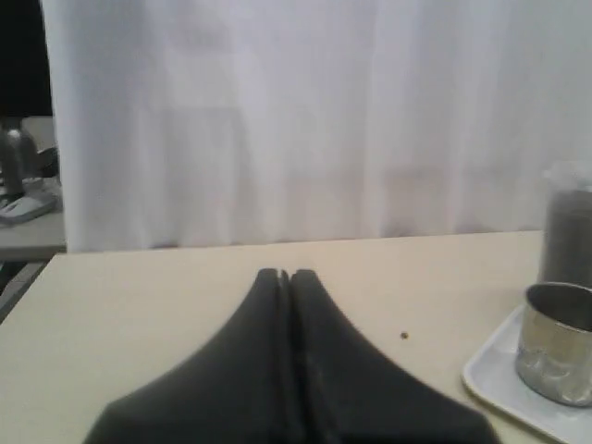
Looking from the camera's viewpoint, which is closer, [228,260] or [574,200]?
[574,200]

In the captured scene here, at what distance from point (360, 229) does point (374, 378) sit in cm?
67.3

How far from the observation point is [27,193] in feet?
3.389

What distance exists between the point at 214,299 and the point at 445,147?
40.9cm

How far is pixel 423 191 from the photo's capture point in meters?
0.720

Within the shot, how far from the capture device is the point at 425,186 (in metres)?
0.718

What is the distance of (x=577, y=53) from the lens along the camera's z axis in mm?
685

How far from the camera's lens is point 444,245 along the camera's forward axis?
0.750 metres

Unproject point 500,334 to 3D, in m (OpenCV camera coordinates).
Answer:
(0.228, 0.147, 0.508)

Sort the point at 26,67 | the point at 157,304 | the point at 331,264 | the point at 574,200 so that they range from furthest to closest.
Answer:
the point at 26,67 → the point at 331,264 → the point at 157,304 → the point at 574,200

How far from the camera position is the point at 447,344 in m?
0.504

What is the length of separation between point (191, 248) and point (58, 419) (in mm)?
331

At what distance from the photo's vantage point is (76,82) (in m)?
0.586

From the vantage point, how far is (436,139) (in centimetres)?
69.0

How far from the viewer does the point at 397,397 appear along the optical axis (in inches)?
2.33

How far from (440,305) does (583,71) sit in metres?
0.431

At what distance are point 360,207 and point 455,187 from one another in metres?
0.156

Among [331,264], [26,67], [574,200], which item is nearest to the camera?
[574,200]

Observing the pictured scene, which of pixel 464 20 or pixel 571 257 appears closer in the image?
pixel 571 257

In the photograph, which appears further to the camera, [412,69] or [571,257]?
[412,69]

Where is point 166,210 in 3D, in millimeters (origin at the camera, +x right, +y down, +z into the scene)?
(-190, 13, 676)

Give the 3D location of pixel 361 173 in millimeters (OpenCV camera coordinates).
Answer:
(102, -43, 693)

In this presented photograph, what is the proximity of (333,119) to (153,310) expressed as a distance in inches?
13.95
